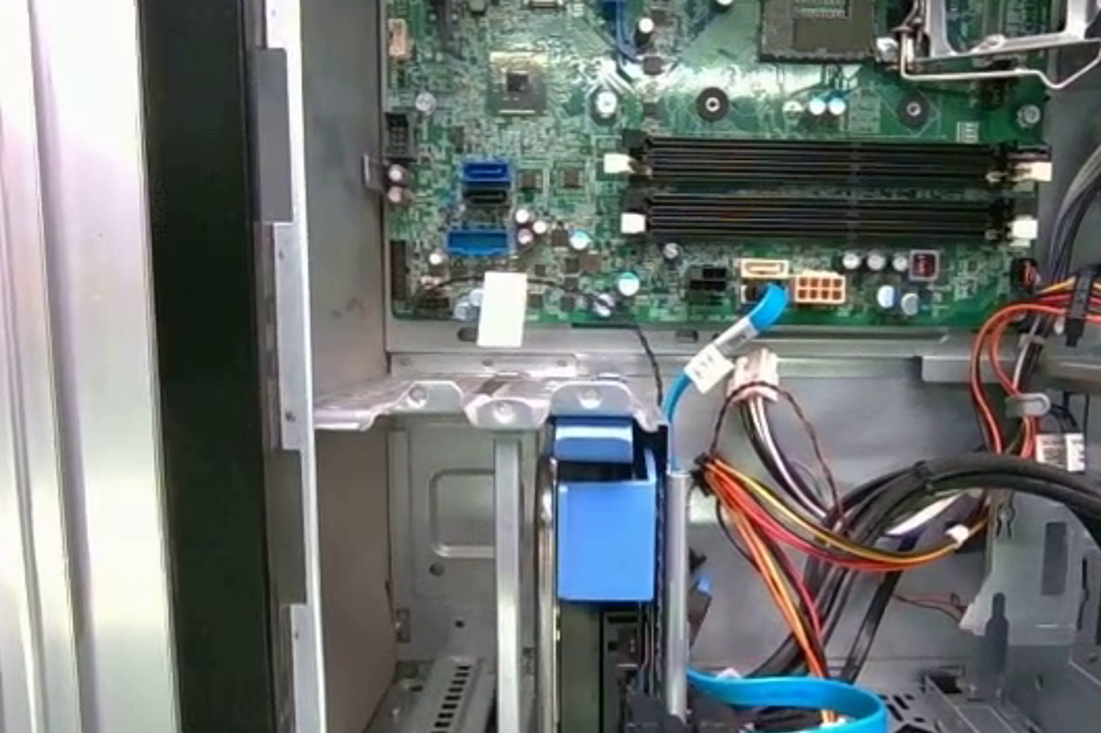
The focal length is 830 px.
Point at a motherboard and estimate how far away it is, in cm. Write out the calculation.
Pixel: (652, 113)
Edges: (386, 117), (1041, 117)
Apparent size = 1041 − 386 = 655 px
Actual size ≈ 24.0 cm
Distance from the camera = focal length × actual size / apparent size = 830 × 24.0 / 655 = 30.4 cm
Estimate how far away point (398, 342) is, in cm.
31.7
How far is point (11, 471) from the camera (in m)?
0.33
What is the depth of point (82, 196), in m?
0.32
